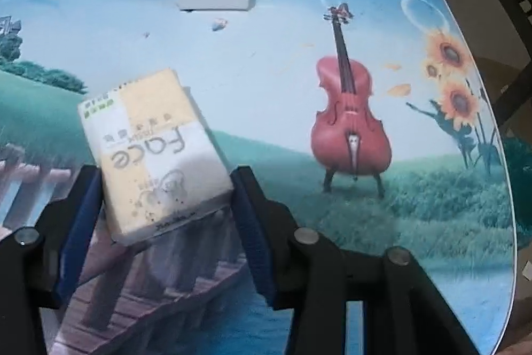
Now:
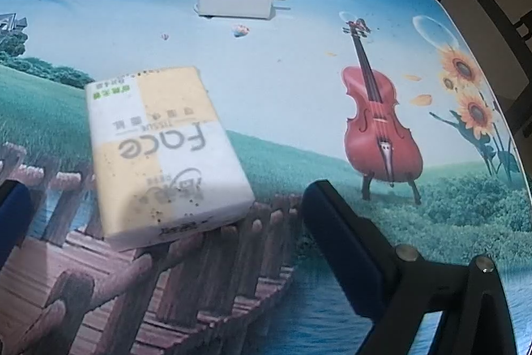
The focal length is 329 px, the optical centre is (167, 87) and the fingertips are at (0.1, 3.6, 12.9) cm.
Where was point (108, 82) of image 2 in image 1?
[94, 100]
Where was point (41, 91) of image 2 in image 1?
[35, 94]
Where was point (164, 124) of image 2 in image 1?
[147, 133]
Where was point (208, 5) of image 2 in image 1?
[187, 0]
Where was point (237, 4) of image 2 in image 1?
out of view
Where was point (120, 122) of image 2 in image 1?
[109, 136]
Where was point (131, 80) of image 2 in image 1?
[114, 94]
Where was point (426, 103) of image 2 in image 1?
[404, 93]
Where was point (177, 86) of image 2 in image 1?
[156, 93]
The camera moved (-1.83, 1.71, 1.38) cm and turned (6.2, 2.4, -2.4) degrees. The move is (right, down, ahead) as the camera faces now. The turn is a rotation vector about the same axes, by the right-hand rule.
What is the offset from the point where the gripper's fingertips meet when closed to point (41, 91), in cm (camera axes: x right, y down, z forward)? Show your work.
Same point in image 1: (35, 94)
Lens distortion: small
With the camera's turn undone = (35, 94) rotated by (-6.2, -2.4, 2.4) degrees = (17, 124)
Parallax in y = 124 - 91 = 33 px
Pixels from centre = 124 - 87 = 37 px
Depth = (focal length · move down - pixels from centre · move ahead) / parallax = (329 · 1.71 - 37 · 1.38) / 33 = (562.59 - 51.06) / 33 = 511.53 / 33 = 15.5 cm
Right of the camera ≈ -6.2 cm
Down from the camera ≈ 0.2 cm
Offset = (right, down, depth) - fingertips = (-6.2, 0.2, 15.5) - (0.1, 3.6, 12.9) = (-6.3, -3.4, 2.6) cm
Between the fingers? no
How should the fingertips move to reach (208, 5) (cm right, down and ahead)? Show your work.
Same point in image 1: (187, 0)
Lens distortion: small
With the camera's turn undone = (187, 0) rotated by (-6.2, -2.4, 2.4) degrees = (176, 38)
Parallax in y = 38 - 5 = 33 px
Pixels from centre = 38 - 87 = -49 px
Depth = (focal length · move down - pixels from centre · move ahead) / parallax = (329 · 1.71 - (-49) · 1.38) / 33 = (562.59 - (-67.62)) / 33 = 630.21 / 33 = 19.1 cm
Right of the camera ≈ 2.5 cm
Down from the camera ≈ -4.9 cm
Offset = (right, down, depth) - fingertips = (2.5, -4.9, 19.1) - (0.1, 3.6, 12.9) = (2.4, -8.5, 6.2) cm
Between the fingers? no
